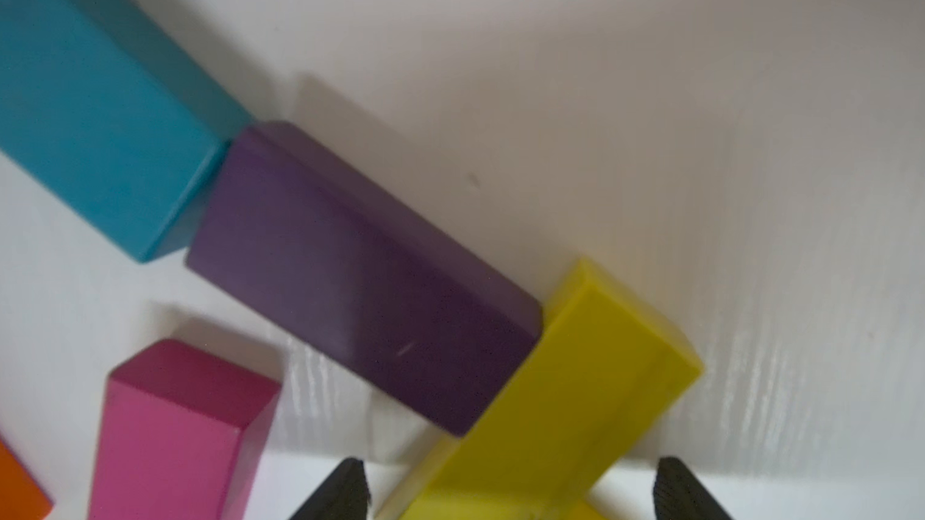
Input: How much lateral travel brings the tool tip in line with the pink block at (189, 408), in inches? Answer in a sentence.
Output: The left/right displacement of the pink block at (189, 408) relative to the tool tip is 2.6 inches left.
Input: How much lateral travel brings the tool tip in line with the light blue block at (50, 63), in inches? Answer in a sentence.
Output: The left/right displacement of the light blue block at (50, 63) relative to the tool tip is 2.8 inches left.
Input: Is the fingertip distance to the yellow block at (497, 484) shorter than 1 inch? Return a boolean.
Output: true
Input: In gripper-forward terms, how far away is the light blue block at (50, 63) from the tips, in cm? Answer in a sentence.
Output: The axial distance from the jaws to the light blue block at (50, 63) is 0.7 centimetres.
